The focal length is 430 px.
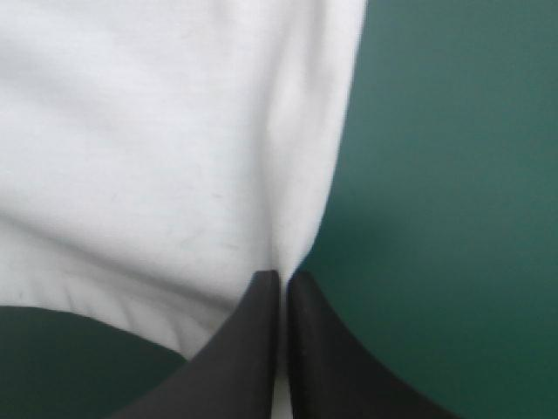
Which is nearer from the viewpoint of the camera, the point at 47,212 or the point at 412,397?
the point at 412,397

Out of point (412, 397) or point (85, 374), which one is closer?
point (412, 397)

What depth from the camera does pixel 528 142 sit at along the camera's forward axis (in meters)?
0.16

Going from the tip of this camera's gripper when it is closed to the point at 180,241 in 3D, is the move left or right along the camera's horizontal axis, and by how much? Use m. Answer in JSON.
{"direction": "left", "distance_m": 0.035}

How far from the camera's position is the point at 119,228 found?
0.478 feet

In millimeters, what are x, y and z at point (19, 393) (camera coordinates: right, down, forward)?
(-93, 73, 156)

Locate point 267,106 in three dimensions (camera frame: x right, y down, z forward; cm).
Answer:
(-0.4, -2.8, 14.5)

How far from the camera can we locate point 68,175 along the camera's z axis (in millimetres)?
145

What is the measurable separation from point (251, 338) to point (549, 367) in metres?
0.14

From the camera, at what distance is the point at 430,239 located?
0.521ft

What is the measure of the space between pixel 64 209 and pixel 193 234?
4.3 centimetres

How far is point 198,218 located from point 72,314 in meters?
0.06

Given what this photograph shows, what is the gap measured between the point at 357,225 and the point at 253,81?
6.3 centimetres

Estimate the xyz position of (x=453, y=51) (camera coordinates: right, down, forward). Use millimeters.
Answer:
(61, -48, 152)

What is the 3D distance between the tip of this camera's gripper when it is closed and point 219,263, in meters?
0.03

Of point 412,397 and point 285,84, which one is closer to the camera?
point 412,397

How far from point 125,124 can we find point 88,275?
55mm

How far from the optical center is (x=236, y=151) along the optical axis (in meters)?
0.15

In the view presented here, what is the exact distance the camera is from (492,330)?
16.4 centimetres

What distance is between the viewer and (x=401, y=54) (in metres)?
0.15

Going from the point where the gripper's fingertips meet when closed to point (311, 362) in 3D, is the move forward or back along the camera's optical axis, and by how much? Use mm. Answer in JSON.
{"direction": "back", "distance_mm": 47}

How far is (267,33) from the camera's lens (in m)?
0.14

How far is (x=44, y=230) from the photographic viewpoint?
0.15 meters

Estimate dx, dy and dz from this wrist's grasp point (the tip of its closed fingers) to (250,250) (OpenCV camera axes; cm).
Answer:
(-1.1, -1.1, 2.4)

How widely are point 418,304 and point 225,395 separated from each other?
0.378ft
